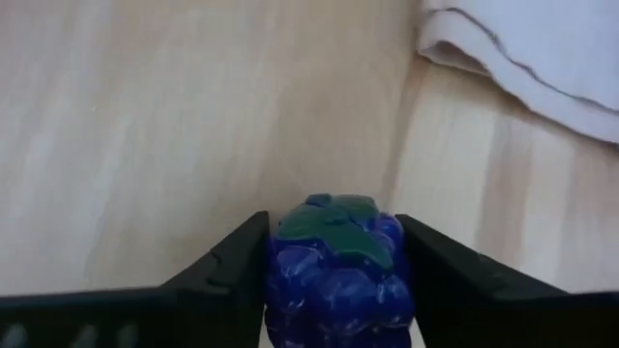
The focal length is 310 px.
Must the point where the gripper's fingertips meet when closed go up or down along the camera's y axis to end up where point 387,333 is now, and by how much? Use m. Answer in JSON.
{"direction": "down", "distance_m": 0.018}

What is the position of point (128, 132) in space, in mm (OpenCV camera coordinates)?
(-62, -15, 104)

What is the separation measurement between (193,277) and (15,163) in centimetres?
8.0

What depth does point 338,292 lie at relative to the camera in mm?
69

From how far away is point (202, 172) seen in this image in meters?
0.109

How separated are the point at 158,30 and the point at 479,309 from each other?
0.124 metres

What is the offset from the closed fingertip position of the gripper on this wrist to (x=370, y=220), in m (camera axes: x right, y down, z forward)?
(0.005, -0.007, -0.026)

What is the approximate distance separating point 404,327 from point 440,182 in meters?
0.072

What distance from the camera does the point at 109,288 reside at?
0.333 ft

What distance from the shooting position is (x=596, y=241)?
0.148m

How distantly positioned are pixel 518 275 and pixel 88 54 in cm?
13.7

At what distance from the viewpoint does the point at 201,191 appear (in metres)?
0.109

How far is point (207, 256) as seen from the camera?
0.243ft

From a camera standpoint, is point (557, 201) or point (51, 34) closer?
point (51, 34)

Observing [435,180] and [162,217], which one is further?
[435,180]

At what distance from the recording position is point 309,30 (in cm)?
12.0

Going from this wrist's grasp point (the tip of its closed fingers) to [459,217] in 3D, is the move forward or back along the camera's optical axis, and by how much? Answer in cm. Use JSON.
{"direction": "forward", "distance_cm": 2.2}

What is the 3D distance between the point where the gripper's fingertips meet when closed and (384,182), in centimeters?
2.9

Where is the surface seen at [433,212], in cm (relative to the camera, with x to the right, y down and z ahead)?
(5.0, 1.5, 12.9)

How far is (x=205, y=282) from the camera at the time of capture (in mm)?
62

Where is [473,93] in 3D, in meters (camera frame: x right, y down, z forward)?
(0.070, -0.036, 0.135)

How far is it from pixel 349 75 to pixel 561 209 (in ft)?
0.385

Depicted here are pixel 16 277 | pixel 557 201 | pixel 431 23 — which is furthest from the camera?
pixel 557 201

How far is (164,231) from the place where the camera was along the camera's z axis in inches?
4.17

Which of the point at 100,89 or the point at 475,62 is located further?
the point at 475,62

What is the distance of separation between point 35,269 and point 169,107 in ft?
0.216

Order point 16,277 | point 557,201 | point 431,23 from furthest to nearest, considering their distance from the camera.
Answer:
point 557,201, point 431,23, point 16,277
